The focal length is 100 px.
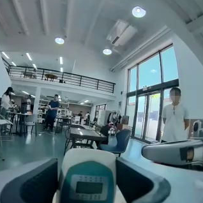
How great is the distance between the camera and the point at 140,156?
2545 mm

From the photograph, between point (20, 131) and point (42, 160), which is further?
point (20, 131)

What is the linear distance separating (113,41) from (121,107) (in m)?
3.758

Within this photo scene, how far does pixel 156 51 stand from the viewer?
4.418 metres

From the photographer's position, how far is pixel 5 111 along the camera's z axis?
216.5 centimetres

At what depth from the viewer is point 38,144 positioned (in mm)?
2014

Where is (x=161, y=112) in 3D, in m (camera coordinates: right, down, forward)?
(2.544, 0.416, 3.828)

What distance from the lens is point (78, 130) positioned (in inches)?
69.46

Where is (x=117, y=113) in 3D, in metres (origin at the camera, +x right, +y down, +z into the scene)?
(1.002, 0.752, 5.906)

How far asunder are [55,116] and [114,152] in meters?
3.282

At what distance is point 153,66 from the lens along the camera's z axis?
4.705 m

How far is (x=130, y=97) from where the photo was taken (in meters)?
5.955

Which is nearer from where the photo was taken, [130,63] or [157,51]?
[157,51]

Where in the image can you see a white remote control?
(85,202)

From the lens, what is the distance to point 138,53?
5.231 m

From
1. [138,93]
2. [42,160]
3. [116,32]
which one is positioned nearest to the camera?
[42,160]

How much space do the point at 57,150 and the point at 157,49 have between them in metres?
5.809

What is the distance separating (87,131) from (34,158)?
1169mm
